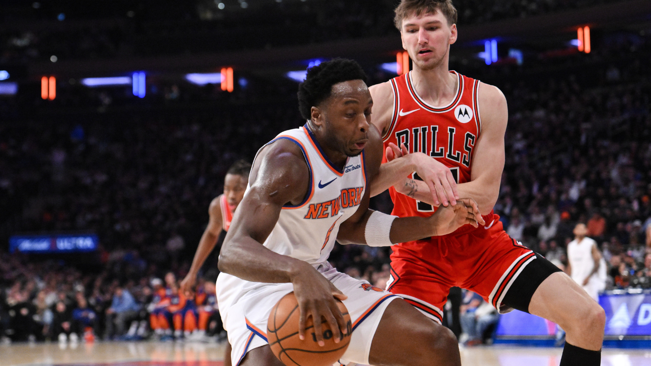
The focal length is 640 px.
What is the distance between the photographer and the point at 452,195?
3.27m

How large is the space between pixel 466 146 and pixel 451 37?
0.70 metres

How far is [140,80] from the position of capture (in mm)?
22578

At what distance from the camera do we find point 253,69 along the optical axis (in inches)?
850

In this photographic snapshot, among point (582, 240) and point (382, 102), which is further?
point (582, 240)

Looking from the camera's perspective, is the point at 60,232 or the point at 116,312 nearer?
the point at 116,312

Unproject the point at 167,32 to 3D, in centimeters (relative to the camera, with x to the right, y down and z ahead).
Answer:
(-579, -550, 2327)

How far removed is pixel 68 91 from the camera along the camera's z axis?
25391mm

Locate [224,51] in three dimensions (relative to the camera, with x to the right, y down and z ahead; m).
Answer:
(-3.50, -4.54, 22.02)

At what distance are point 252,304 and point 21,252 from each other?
20.2 metres

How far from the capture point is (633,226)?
39.5 feet

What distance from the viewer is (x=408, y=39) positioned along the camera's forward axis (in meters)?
3.86

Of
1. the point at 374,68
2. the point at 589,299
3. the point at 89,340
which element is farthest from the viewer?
the point at 374,68

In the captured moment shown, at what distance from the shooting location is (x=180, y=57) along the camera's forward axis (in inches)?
869

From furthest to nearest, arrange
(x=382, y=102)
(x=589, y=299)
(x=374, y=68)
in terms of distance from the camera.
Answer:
(x=374, y=68) → (x=382, y=102) → (x=589, y=299)

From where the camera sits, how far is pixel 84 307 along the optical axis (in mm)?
14953

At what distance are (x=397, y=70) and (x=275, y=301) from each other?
58.4 feet

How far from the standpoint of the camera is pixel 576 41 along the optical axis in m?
20.8

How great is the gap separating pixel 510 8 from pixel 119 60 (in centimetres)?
1317

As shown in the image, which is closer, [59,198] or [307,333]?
[307,333]

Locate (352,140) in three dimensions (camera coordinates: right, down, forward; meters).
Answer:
(0.13, -0.20, 2.98)

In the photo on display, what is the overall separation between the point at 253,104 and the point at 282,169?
21934 millimetres

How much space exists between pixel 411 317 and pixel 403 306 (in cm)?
9
